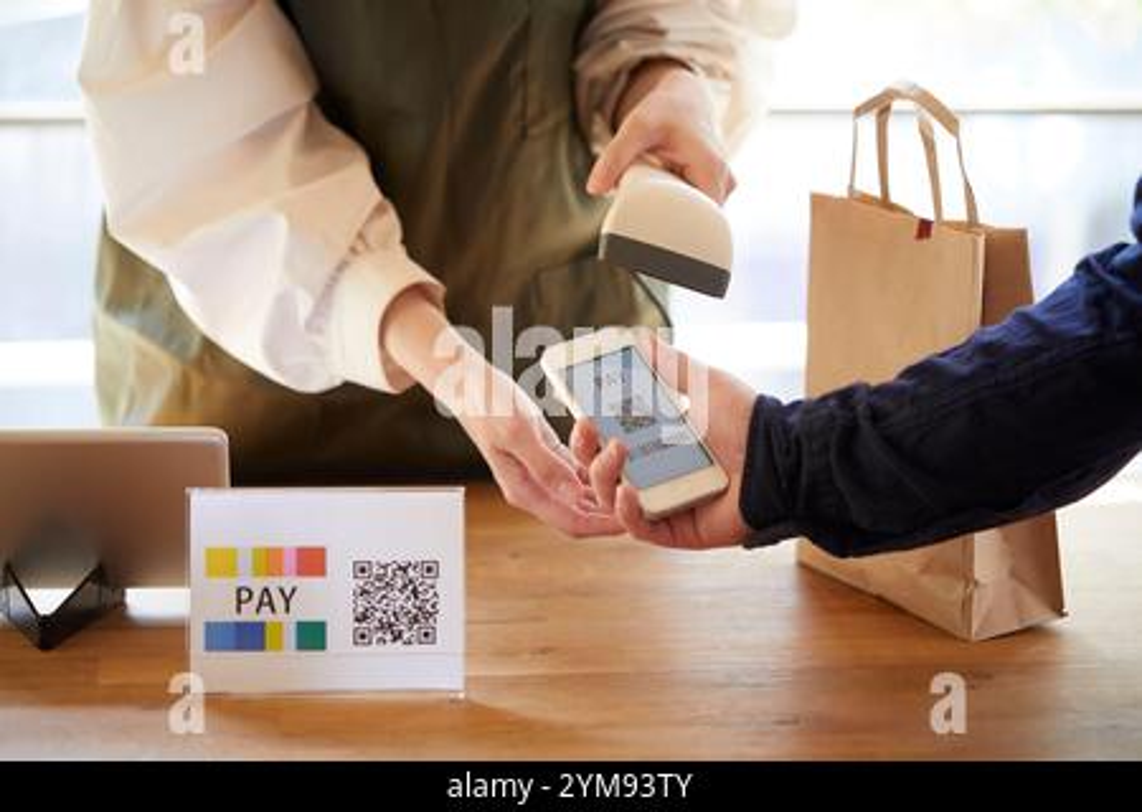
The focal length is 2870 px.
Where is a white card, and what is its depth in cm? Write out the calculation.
Position in the image: (328, 589)
Edge pixels: (191, 589), (463, 587)
Size in the image = sqrt((463 - 191)^2 + (589 - 587)^2) = 272 px
Physical size ≈ 17.5 cm
Depth = focal length * physical size / size in the image = 2870 * 17.5 / 272 = 184.7 cm
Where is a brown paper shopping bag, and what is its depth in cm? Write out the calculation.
Position in the image: (904, 323)
Edge pixels: (874, 100), (975, 638)
Size in the image = sqrt((975 - 874)^2 + (638 - 100)^2) = 547 px
Physical size ≈ 38.0 cm
Depth = focal length * physical size / size in the image = 2870 * 38.0 / 547 = 199.4 cm
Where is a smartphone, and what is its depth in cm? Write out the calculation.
Position in the image: (635, 419)
Edge pixels: (572, 341), (701, 501)
Size in the image = sqrt((701 - 572)^2 + (501 - 341)^2) = 206 px
Physical size ≈ 13.7 cm
Depth = focal length * physical size / size in the image = 2870 * 13.7 / 206 = 190.9 cm
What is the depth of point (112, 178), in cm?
206.0
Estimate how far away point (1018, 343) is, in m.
1.797
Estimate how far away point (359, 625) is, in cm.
185.7
